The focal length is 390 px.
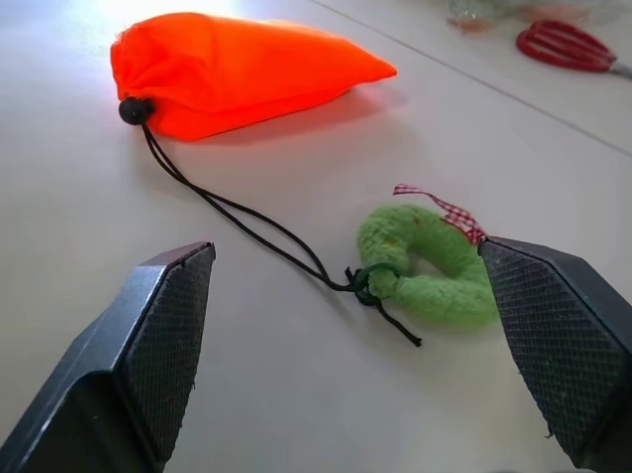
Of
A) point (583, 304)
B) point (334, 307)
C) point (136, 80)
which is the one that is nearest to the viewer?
point (583, 304)

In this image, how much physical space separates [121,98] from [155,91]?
0.090 ft

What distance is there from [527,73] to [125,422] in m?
0.407

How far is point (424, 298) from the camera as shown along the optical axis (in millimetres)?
167

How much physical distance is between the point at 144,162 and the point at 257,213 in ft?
0.263

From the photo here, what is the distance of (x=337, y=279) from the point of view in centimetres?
18.5

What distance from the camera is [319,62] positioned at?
0.259 m

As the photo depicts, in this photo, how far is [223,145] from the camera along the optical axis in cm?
24.6

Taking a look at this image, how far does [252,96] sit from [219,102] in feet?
0.069

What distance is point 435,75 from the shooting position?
0.336 m

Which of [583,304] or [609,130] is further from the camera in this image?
[609,130]

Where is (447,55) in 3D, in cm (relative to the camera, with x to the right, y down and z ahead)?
(12.1, -16.8, 36.3)

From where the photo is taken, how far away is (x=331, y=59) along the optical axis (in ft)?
0.860

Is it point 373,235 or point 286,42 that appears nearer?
point 373,235

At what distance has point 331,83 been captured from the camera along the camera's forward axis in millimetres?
263

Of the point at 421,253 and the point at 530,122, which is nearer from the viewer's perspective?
the point at 421,253

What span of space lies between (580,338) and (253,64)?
0.230 m

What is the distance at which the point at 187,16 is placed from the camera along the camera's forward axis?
0.235m

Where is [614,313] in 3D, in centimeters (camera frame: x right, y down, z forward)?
(4.8, 1.2, 6.3)

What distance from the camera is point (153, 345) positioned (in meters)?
0.065

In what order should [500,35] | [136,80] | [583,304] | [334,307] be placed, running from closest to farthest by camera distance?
[583,304] → [334,307] → [136,80] → [500,35]

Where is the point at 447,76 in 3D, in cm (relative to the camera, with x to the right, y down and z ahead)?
(11.2, -13.7, 33.6)

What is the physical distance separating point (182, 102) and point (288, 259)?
117mm
